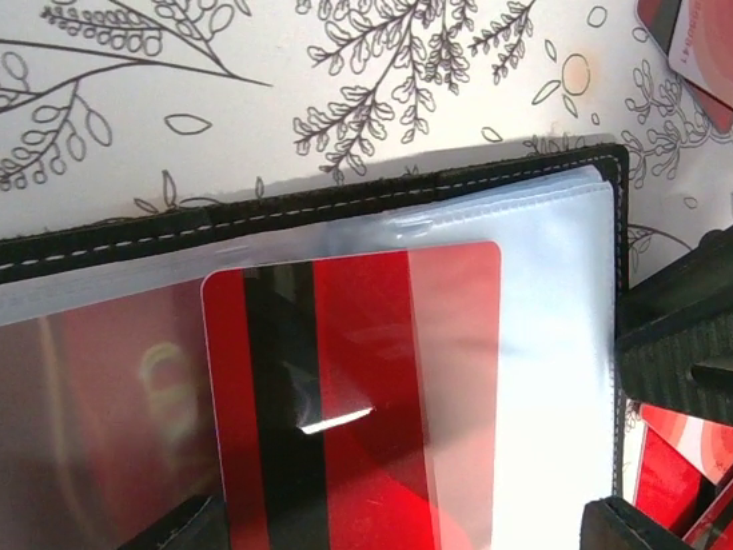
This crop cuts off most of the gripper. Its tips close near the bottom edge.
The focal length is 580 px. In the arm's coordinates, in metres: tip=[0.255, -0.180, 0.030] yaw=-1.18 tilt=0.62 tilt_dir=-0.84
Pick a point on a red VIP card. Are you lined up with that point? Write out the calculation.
Red VIP card: at (354, 339)
Going straight down, the gripper lands at: (369, 493)
Error right in the image ~ -0.002 m
Error up in the image ~ 0.029 m
Image right, in the arm's axes = (cos(yaw), sin(yaw)) = (cos(-1.18), sin(-1.18)) = (0.381, -0.925)
Image up, in the arm's axes = (-sin(yaw), cos(yaw)) = (0.925, 0.381)
Move = error right * image right + error up * image up = -0.002 * (0.381, -0.925) + 0.029 * (0.925, 0.381) = (0.026, 0.013) m
New position = tip + move = (0.255, -0.180) + (0.026, 0.013) = (0.281, -0.167) m
Length of the move = sqrt(0.026**2 + 0.013**2) = 0.029 m
Lined up (within 0.02 m)? 0.029 >= 0.02, so no
